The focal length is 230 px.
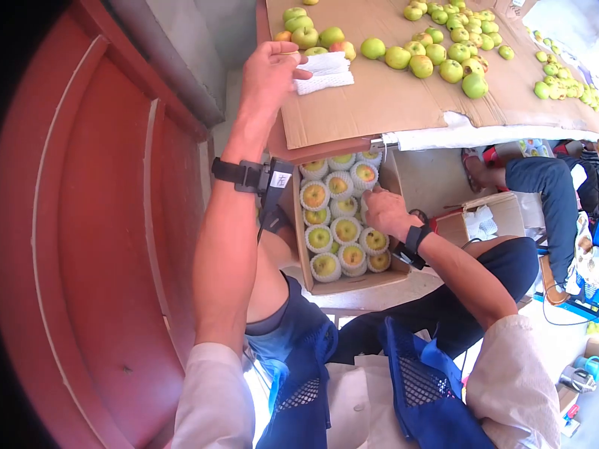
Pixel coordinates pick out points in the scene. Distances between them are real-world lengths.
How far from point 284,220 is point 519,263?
2.261 ft

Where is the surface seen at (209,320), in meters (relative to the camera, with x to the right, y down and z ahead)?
(-0.116, 0.117, 0.255)

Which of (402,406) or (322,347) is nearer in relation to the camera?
(402,406)

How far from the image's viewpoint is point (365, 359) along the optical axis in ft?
1.17

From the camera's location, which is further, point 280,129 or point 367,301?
point 367,301

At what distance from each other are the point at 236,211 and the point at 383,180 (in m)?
0.53

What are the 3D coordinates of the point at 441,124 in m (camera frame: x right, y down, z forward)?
(0.304, -0.227, 0.401)

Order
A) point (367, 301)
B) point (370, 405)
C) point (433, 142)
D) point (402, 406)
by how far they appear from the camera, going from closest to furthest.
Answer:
point (402, 406) → point (370, 405) → point (433, 142) → point (367, 301)

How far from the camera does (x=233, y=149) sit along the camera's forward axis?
0.769ft

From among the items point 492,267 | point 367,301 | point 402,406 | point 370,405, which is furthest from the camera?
point 367,301

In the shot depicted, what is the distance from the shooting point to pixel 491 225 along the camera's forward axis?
64.2 cm

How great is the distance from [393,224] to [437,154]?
23.44 inches

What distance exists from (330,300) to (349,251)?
0.25m

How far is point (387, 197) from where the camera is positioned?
452 mm

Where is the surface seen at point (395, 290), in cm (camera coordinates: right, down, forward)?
(34.4, 24.3, 76.0)

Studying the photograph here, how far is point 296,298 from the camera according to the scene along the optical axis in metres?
0.42

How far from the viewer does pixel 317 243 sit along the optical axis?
25.12 inches

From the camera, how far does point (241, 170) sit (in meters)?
0.25

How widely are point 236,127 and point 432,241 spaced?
1.139 ft

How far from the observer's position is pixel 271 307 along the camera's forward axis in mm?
358

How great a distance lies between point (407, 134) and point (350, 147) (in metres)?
0.12

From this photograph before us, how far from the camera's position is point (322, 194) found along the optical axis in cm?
61.6

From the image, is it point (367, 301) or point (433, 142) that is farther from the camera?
point (367, 301)
